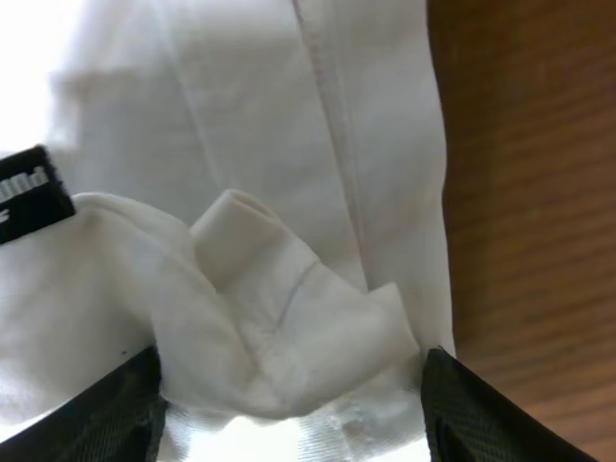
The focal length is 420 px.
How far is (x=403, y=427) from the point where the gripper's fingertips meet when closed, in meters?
0.03

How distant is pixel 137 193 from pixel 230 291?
2.8 cm

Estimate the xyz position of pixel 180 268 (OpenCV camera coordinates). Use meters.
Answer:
(-0.026, 0.008, 0.084)

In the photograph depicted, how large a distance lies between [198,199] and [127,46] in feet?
0.11

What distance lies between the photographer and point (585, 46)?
8.1cm

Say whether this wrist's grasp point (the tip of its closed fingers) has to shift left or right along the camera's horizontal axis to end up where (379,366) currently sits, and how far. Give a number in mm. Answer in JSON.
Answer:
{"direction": "right", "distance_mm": 19}

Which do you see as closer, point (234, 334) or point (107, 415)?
point (107, 415)

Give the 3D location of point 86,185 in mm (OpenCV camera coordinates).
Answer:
(-46, -10, 85)

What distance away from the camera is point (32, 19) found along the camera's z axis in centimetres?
7.7

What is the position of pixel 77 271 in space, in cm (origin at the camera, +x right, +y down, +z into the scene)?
(-4.8, 0.8, 8.4)

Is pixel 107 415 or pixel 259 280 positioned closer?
pixel 107 415

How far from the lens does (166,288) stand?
8.4cm

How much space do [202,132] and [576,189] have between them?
0.08 meters

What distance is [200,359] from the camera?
8.5 cm

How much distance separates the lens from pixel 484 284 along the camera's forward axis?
0.09 meters

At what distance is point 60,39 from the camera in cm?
7.8

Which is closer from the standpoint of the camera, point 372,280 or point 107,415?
point 107,415

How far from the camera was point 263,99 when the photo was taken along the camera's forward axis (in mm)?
83

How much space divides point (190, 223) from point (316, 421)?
2.06 inches

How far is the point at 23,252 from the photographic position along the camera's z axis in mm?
81

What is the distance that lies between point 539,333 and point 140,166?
0.10m

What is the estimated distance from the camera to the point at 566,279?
9.4 centimetres

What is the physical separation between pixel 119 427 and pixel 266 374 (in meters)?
0.03

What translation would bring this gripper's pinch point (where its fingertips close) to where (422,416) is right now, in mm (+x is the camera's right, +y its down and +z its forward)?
(30, 8, 1)
